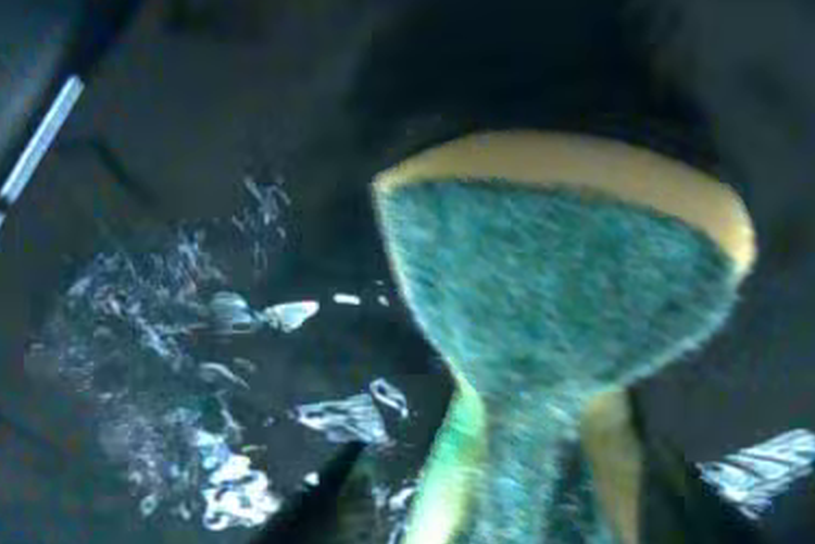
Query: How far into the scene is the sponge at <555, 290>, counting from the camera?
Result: 8.7 centimetres
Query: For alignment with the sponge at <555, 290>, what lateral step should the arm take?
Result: right: 0.6 centimetres
